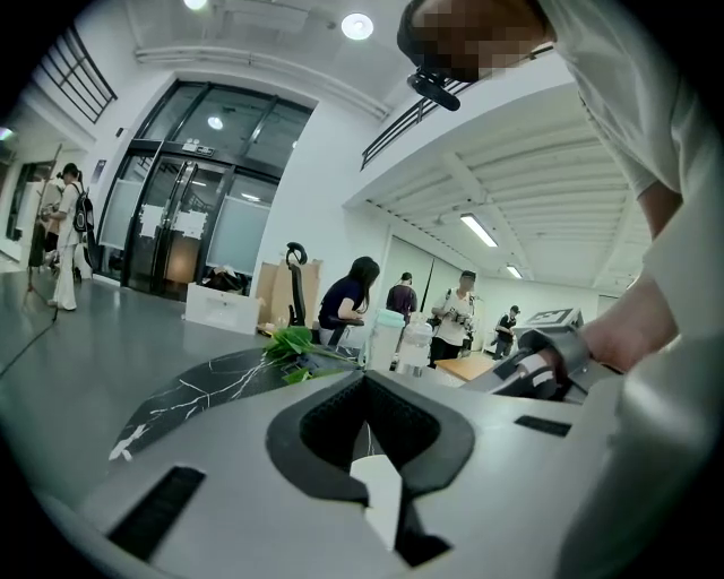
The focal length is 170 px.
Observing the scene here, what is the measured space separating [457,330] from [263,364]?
2036mm

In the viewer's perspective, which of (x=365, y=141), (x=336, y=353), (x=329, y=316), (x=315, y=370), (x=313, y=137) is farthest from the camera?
(x=365, y=141)

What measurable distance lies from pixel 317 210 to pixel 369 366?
2.97 m

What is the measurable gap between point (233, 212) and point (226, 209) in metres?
0.14

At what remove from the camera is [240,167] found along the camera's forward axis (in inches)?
90.95

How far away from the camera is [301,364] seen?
17.00 inches

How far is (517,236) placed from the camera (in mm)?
2632

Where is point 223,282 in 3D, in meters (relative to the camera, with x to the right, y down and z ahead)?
(-1.990, -0.097, 2.050)

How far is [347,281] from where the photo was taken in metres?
1.25

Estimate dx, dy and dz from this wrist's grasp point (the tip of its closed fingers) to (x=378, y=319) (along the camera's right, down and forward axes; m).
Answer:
(0.034, 0.027, 0.332)

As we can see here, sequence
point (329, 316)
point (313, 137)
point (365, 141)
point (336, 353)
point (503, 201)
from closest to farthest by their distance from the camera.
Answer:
point (336, 353), point (329, 316), point (503, 201), point (313, 137), point (365, 141)

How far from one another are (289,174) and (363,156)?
1.61 m

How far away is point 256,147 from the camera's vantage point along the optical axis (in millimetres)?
2391

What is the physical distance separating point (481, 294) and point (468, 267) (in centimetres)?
126.2

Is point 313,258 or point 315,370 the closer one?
point 315,370

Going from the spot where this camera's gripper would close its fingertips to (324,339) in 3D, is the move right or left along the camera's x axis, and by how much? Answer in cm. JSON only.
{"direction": "left", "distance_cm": 30.8}

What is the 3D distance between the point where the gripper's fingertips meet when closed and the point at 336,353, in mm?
456

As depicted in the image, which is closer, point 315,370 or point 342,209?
point 315,370

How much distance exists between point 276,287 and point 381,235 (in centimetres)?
230.3

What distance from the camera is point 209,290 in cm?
183.7

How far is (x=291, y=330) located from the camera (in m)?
0.44

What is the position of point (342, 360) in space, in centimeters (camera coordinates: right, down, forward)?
(-6.2, 21.9, 49.8)

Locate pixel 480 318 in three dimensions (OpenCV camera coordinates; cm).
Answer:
(412.7, 103.6, 526.7)

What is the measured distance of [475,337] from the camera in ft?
16.55

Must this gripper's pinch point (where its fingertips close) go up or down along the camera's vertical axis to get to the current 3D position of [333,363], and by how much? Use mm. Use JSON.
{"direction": "down", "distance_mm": 163}

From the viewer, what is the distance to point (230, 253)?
2.49 m
